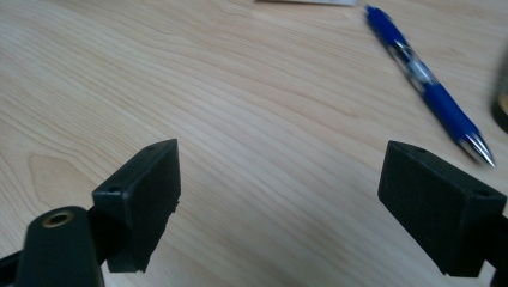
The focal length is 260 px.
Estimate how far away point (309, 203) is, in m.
0.130
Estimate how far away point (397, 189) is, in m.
0.087
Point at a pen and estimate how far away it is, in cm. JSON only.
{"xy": [419, 77], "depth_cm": 16.3}
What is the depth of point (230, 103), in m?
0.168
